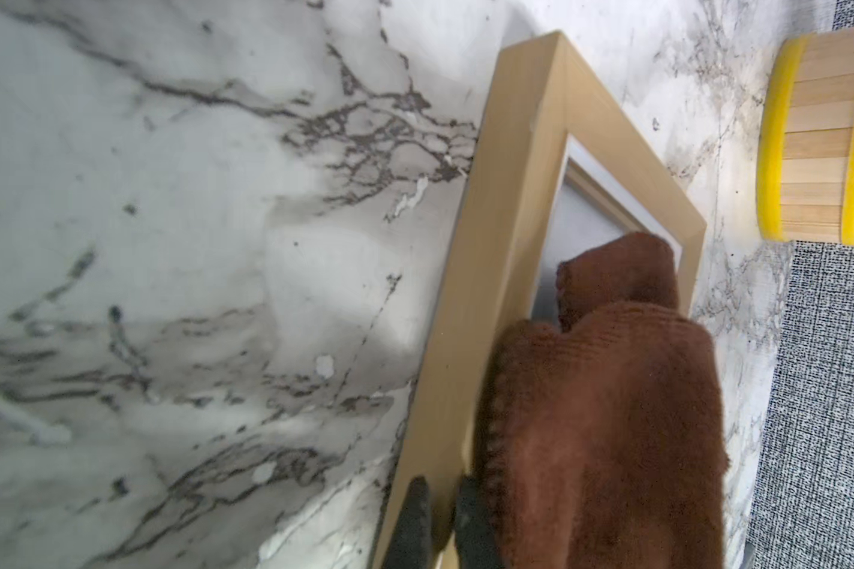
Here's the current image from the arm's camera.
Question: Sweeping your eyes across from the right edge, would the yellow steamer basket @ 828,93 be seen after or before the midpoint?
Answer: Before.

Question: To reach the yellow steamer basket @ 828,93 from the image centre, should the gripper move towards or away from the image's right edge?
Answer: Towards.

